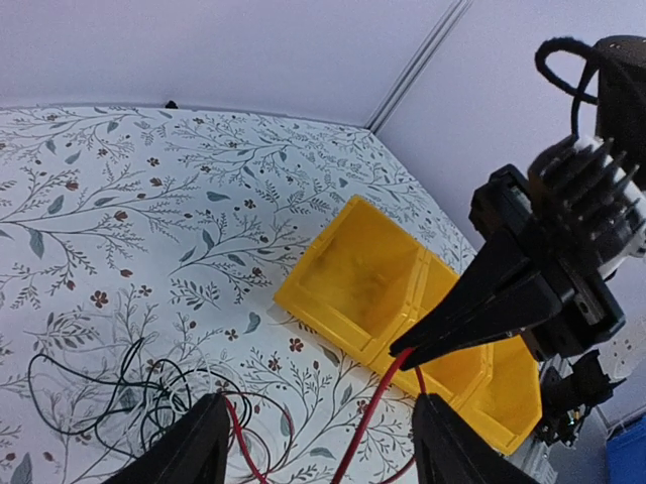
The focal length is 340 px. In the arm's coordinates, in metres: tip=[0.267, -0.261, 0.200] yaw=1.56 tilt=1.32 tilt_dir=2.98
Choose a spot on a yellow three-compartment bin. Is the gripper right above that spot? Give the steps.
Yellow three-compartment bin: at (366, 281)
Spot straight below the gripper: (191, 470)
Error right in the image ~ 0.178 m
Error up in the image ~ 0.264 m
Image right, in the arm's axes = (cos(yaw), sin(yaw)) = (cos(1.56), sin(1.56)) = (0.011, 1.000)
Image up, in the arm's axes = (-sin(yaw), cos(yaw)) = (-1.000, 0.011)
Move = error right * image right + error up * image up = 0.178 * (0.011, 1.000) + 0.264 * (-1.000, 0.011) = (-0.262, 0.181) m
Target = tip + move = (0.267, -0.261) + (-0.262, 0.181) = (0.005, -0.080) m
Length of the move = sqrt((-0.262)**2 + 0.181**2) = 0.318 m
Lined up (within 0.02 m)? 0.318 >= 0.02, so no
